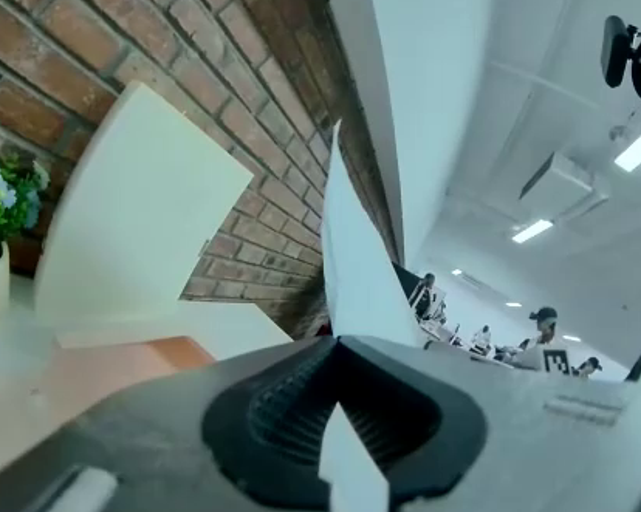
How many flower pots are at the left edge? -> There is one flower pot at the left edge.
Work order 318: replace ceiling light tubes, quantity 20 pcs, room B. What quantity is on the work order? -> The work order lists a quantity of 20 pcs.
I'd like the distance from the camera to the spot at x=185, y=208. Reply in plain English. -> The estimated depth of the spot at x=185, y=208 from the camera is 0.316m.
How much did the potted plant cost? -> The photo can't show what the potted plant cost.
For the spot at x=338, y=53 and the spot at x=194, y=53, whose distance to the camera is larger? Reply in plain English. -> In terms of distance to the camera, between the spot at x=338, y=53 and the spot at x=194, y=53 the larger belongs to the spot at x=338, y=53.
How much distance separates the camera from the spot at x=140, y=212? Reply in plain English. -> The spot at x=140, y=212 sits 0.262m from the camera.
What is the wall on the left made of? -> Reddish-brown brick
